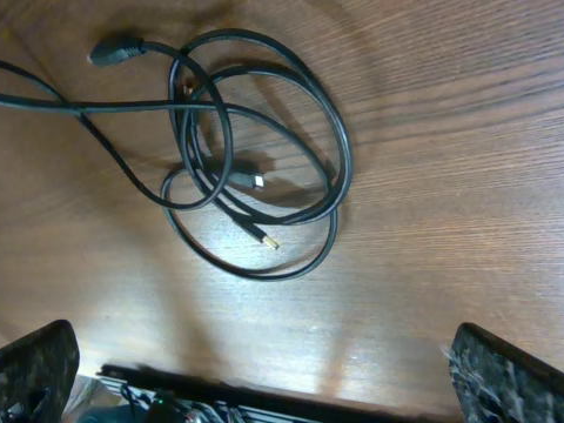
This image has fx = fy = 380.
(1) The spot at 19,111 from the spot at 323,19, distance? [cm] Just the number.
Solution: 31.7
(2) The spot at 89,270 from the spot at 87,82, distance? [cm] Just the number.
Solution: 28.6
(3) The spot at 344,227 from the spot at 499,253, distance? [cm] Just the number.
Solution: 10.2
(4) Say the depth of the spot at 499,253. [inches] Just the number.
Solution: 10.0
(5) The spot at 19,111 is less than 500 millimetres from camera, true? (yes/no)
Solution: yes
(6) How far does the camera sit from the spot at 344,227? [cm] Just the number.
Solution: 28.9
